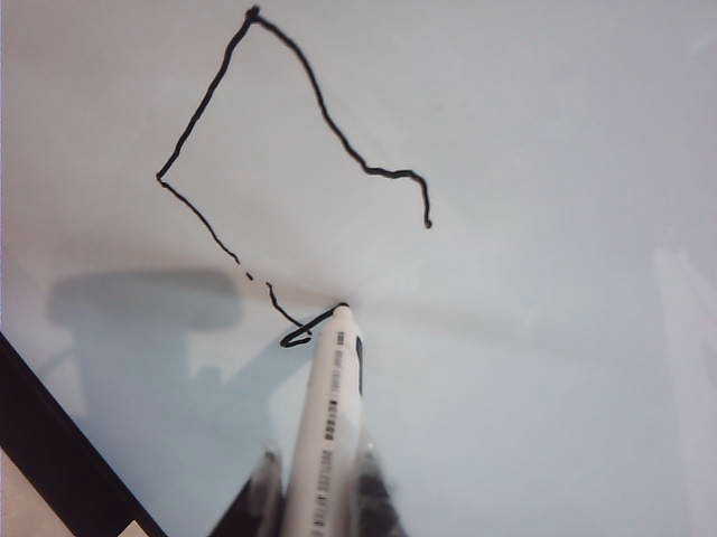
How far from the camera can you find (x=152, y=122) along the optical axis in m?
0.193

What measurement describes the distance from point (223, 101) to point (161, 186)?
49mm

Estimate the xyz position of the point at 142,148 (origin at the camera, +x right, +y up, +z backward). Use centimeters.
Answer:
(-8.7, 4.6, -20.0)

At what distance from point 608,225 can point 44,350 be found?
296mm

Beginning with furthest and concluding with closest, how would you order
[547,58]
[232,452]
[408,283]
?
1. [232,452]
2. [408,283]
3. [547,58]

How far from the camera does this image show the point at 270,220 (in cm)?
18.6

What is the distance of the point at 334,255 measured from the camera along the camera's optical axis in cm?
18.0

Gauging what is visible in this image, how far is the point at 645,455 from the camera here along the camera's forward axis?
157mm

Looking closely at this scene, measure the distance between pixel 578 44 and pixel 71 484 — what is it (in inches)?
13.17

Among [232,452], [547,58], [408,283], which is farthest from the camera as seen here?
[232,452]

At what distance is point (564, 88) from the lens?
5.14 inches

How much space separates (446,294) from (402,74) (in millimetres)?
69

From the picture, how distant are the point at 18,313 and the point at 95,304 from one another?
2.83 inches

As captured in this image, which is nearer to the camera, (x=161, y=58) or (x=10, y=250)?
(x=161, y=58)

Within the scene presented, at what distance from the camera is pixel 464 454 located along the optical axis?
187mm

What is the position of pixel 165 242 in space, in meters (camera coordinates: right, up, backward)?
(-0.084, 0.010, -0.214)

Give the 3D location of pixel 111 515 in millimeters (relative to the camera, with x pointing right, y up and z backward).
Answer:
(-151, -148, -304)

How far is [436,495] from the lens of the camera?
0.657 feet

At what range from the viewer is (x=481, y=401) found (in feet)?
0.575

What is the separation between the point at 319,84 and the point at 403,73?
0.028m

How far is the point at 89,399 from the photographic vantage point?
28.9 centimetres

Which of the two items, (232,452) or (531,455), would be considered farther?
(232,452)

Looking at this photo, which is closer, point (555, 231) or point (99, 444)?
point (555, 231)
